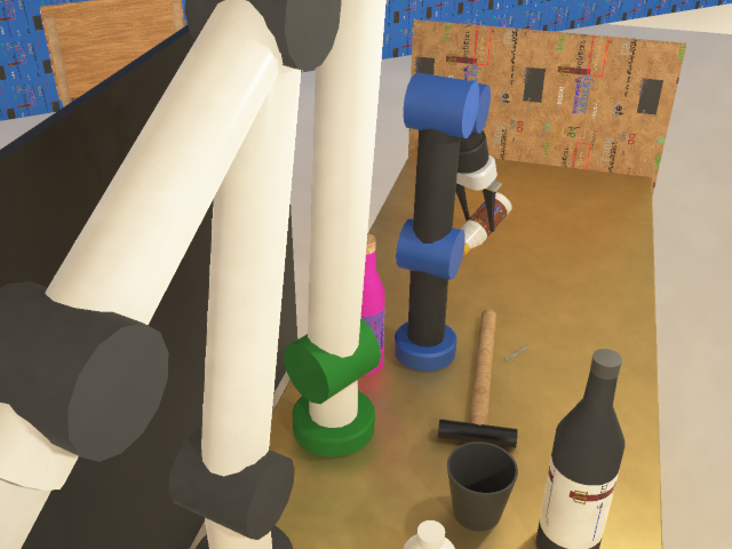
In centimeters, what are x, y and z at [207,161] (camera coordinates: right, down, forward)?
(-11.7, -8.3, 60.8)

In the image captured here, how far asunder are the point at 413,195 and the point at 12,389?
1341 mm

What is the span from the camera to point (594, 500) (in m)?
0.93

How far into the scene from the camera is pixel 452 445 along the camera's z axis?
116.7 centimetres

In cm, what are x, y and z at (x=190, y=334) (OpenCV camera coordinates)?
(-35.9, 12.3, 169.0)

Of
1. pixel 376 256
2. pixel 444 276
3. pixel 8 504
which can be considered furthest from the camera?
pixel 376 256

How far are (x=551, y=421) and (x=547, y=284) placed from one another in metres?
0.36

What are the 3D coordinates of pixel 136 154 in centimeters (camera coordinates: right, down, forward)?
(-16.6, -8.6, 59.6)

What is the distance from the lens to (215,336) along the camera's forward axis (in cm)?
80.1

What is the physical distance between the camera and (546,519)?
0.98 m

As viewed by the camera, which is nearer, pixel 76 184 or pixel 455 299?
pixel 76 184

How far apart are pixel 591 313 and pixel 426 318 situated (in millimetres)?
341

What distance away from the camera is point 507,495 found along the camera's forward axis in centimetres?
100.8

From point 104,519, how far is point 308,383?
0.60m

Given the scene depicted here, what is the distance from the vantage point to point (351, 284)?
39.68 inches

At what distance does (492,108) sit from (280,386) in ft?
3.21

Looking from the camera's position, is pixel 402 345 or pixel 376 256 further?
pixel 376 256

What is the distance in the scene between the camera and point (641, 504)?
3.543ft

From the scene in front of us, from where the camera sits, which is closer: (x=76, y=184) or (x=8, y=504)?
(x=8, y=504)

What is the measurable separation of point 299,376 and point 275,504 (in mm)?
245

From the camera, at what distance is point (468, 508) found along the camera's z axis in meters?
1.01

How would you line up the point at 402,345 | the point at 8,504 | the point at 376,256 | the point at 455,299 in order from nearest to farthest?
the point at 8,504 → the point at 402,345 → the point at 455,299 → the point at 376,256

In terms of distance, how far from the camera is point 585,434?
89.0cm
